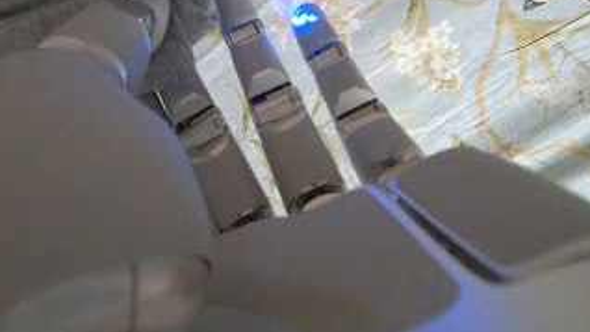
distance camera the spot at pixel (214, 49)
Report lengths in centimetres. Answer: 51.9 cm
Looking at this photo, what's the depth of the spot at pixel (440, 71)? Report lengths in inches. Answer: 21.5 in
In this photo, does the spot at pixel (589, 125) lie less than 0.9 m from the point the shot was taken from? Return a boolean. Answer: true
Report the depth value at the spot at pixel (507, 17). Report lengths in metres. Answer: 0.522 m
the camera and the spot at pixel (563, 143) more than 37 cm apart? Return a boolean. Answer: true
